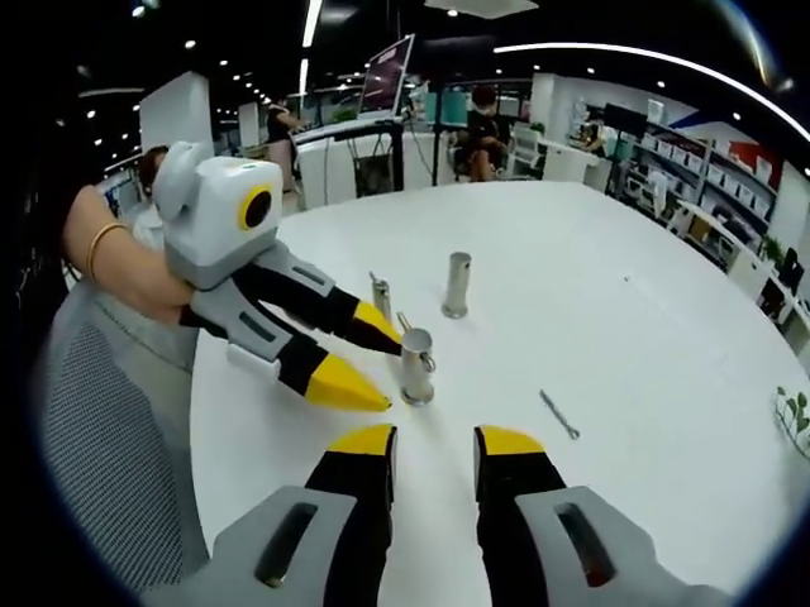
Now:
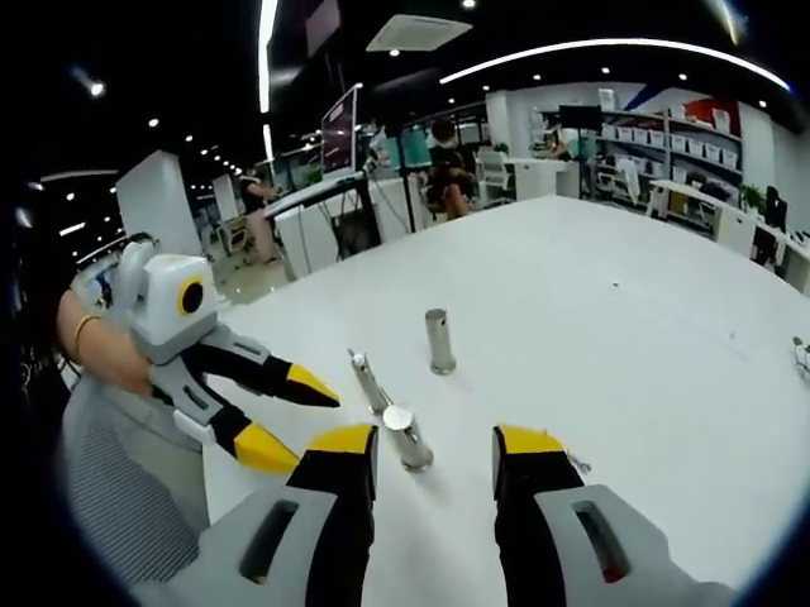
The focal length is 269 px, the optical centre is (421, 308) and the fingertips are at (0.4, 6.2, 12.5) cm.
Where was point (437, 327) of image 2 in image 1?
[460, 268]
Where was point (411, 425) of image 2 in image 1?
[427, 351]
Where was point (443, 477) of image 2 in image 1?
[440, 416]
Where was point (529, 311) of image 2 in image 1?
[543, 281]
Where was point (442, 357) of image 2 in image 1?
[456, 301]
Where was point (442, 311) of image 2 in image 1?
[468, 256]
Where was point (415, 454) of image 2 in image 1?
[418, 386]
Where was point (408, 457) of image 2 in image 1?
[410, 387]
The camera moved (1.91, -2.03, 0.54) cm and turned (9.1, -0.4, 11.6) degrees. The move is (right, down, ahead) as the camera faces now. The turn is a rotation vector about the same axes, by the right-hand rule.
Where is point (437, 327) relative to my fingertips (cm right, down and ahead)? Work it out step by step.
In image 1: (460, 268)
Lens distortion: small
Corrected for the turn = (460, 268) rotated by (-9.1, 0.4, -11.6) degrees = (457, 304)
Shift in y = 304 - 327 = -23 px
Pixels from centre = 304 - 308 = -4 px
Depth = (focal length · move down - pixels from centre · move ahead) / shift = (269 · (-2.03) - (-4) · 0.54) / (-23) = (-546.07 - (-2.16)) / (-23) = -543.91 / (-23) = 23.6 cm
Right of the camera = (x - centre x) · depth / focal length = (437 - 421) · 23.6 / 269 = 1.4 cm
Down from the camera = (y - centre y) · depth / focal length = (327 - 308) · 23.6 / 269 = 1.7 cm
From the fingertips = (right, down, depth) - fingertips = (1.4, 1.7, 23.6) - (0.4, 6.2, 12.5) = (1.0, -4.5, 11.1) cm
Between the fingers? no
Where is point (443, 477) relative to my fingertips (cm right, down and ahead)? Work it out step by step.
In image 1: (440, 416)
Lens distortion: large, but it mostly cancels out here
Corrected for the turn = (440, 416) rotated by (-9.1, 0.4, -11.6) degrees = (471, 462)
Shift in x = 471 - 443 = 28 px
Pixels from centre = 471 - 421 = 50 px
Depth = (focal length · move right - pixels from centre · move ahead) / shift = (269 · 1.91 - 50 · 0.54) / 28 = (513.79 - 27) / 28 = 486.79 / 28 = 17.4 cm
Right of the camera ≈ 1.7 cm
Down from the camera ≈ 12.7 cm
From the fingertips = (right, down, depth) - fingertips = (1.7, 12.7, 17.4) - (0.4, 6.2, 12.5) = (1.3, 6.5, 4.9) cm
Between the fingers? no
